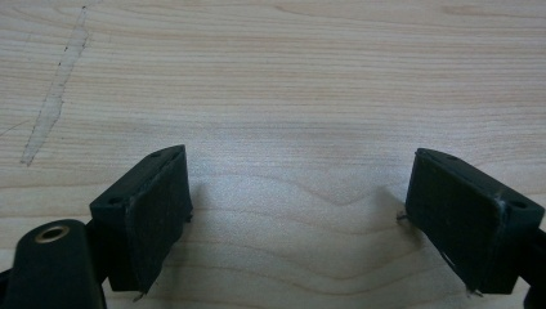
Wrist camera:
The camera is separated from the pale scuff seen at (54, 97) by 5.1 in.
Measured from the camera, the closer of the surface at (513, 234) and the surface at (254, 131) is the surface at (513, 234).
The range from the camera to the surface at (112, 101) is 5.0 in.
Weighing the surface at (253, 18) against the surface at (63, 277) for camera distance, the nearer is the surface at (63, 277).
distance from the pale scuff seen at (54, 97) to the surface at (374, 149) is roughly 5.8 in
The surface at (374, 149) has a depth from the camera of 4.6 in.
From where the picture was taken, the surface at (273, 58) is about 5.5 in away.
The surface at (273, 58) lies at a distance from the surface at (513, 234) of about 4.5 in.
